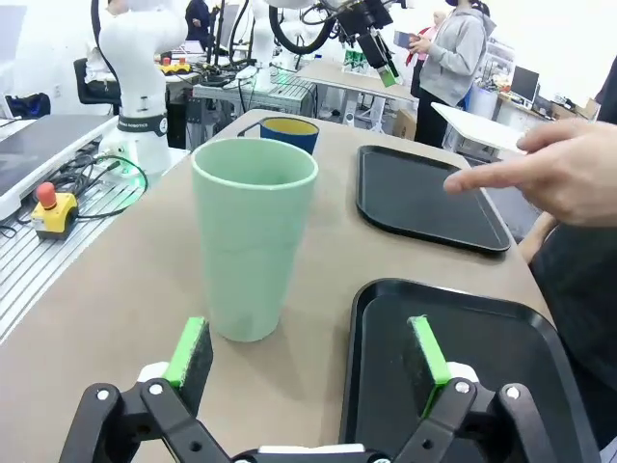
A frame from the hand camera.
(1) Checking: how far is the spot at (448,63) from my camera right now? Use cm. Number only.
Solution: 165.6
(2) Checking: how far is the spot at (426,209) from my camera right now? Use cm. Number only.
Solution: 56.1
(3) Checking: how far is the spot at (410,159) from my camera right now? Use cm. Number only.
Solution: 75.2
